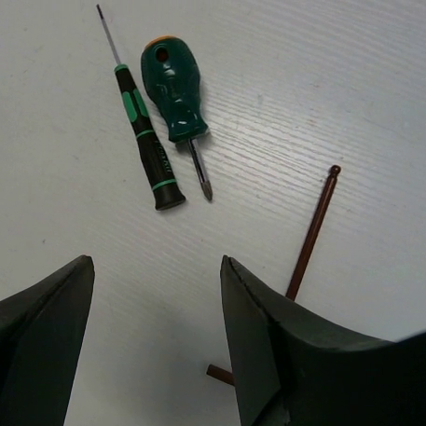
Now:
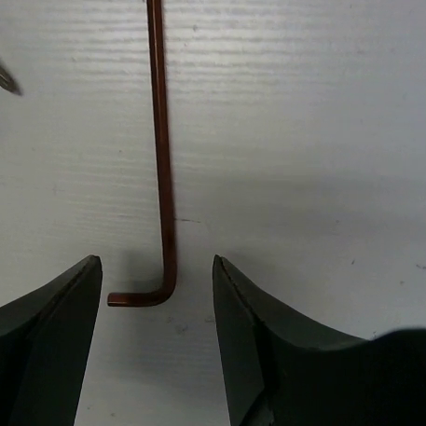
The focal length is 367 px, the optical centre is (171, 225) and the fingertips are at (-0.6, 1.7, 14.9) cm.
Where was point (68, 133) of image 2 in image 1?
[231, 240]
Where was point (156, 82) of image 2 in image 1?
[312, 232]
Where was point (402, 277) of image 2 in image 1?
out of view
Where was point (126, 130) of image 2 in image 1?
[273, 255]
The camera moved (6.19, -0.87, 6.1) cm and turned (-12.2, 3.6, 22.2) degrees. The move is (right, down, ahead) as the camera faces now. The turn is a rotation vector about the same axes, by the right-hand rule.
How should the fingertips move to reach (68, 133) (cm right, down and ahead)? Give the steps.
In image 1: (231, 240)
Lens distortion: small
Without the rotation = (231, 240) rotated by (12.2, -3.6, -22.2) degrees = (195, 144)
Parallax in x = 195 - 68 = 127 px
Pixels from centre = 195 - 171 = 24 px
Depth = (focal length * move right - pixels from centre * move ahead) / parallax = (367 * 6.19 - 24 * 6.1) / 127 = (2271.73 - 146.4) / 127 = 2125.33 / 127 = 16.7 cm
Right of the camera = (x - centre x) * depth / focal length = (68 - 171) * 16.7 / 367 = -4.7 cm
Down from the camera = (y - centre y) * depth / focal length = (133 - 225) * 16.7 / 367 = -4.2 cm
Offset = (right, down, depth) - fingertips = (-4.7, -4.2, 16.7) - (-0.6, 1.7, 14.9) = (-4.1, -5.9, 1.8) cm
Between the fingers? no
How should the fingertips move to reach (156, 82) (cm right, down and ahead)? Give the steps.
In image 1: (312, 232)
Lens distortion: small
Without the rotation = (312, 232) rotated by (12.2, -3.6, -22.2) degrees = (268, 105)
Parallax in x = 268 - 156 = 112 px
Pixels from centre = 268 - 171 = 97 px
Depth = (focal length * move right - pixels from centre * move ahead) / parallax = (367 * 6.19 - 97 * 6.1) / 112 = (2271.73 - 591.7) / 112 = 1680.03 / 112 = 15.0 cm
Right of the camera = (x - centre x) * depth / focal length = (156 - 171) * 15.0 / 367 = -0.6 cm
Down from the camera = (y - centre y) * depth / focal length = (82 - 225) * 15.0 / 367 = -5.8 cm
Offset = (right, down, depth) - fingertips = (-0.6, -5.8, 15.0) - (-0.6, 1.7, 14.9) = (0.0, -7.5, 0.1) cm
Between the fingers? no
